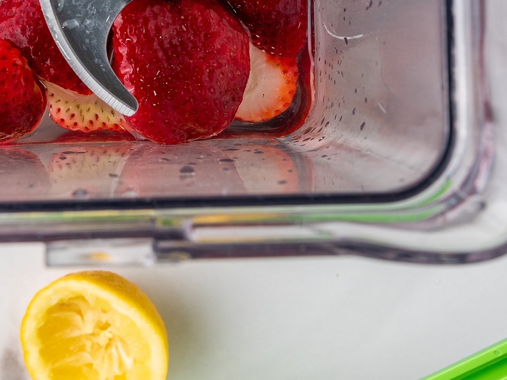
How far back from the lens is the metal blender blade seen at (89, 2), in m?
0.399
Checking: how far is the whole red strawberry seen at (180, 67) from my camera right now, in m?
0.390
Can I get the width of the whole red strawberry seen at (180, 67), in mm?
40
